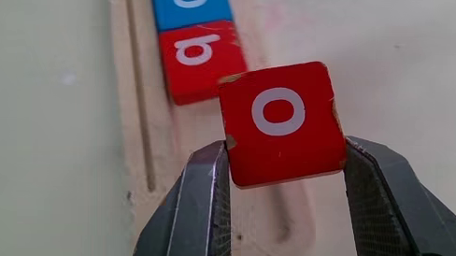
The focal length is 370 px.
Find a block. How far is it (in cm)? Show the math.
Position in the image: (284, 135)
Opposite edges: (225, 133), (336, 114)
Span in pixels = sqrt((336 - 225)**2 + (133 - 114)**2) = 113 px
Physical span ~ 3.0 cm
Depth = focal length * physical span / span in pixels = 370 * 3.0 / 113 = 9.8 cm
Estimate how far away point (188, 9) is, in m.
0.162
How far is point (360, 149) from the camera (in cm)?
8.8
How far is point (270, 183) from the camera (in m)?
0.098
